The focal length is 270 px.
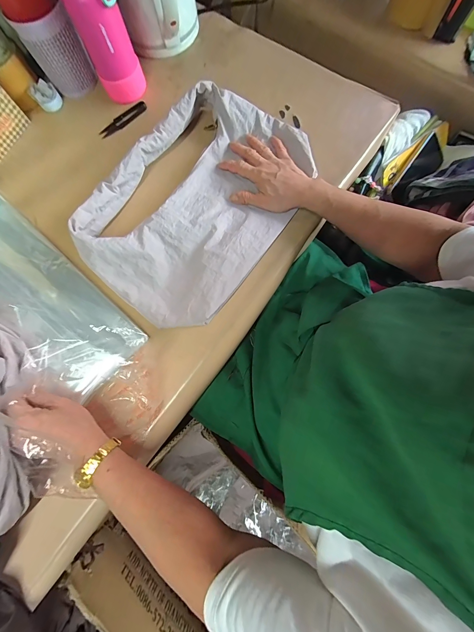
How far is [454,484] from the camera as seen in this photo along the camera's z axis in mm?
136

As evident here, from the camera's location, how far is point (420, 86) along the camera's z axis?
55.7 centimetres

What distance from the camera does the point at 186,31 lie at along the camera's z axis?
514mm

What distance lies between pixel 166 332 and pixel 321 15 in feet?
2.49

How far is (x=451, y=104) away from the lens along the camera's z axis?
56.4cm

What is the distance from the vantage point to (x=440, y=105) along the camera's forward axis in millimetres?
570

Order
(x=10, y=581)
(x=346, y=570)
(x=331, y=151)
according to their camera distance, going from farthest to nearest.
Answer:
(x=331, y=151) > (x=10, y=581) > (x=346, y=570)

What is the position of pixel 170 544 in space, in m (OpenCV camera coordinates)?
(-0.072, 0.248, 0.296)

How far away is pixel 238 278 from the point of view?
0.40 meters

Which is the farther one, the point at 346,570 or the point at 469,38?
the point at 469,38

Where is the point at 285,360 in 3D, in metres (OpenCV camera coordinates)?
(0.075, 0.069, 0.427)

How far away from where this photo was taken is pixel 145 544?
0.30 metres

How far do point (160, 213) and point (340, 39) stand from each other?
59.9cm

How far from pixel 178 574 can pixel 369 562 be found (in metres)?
0.21

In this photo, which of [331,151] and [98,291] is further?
[331,151]

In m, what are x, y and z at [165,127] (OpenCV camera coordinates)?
(-0.117, -0.310, 0.448)

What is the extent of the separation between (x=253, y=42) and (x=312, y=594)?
837 mm

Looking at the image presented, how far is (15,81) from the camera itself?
1.589ft

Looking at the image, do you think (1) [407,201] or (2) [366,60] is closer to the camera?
(1) [407,201]

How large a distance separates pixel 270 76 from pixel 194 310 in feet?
1.71

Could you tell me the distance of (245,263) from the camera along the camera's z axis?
411 mm

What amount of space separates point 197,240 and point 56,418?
0.31 metres

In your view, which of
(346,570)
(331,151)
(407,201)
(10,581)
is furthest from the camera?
(331,151)
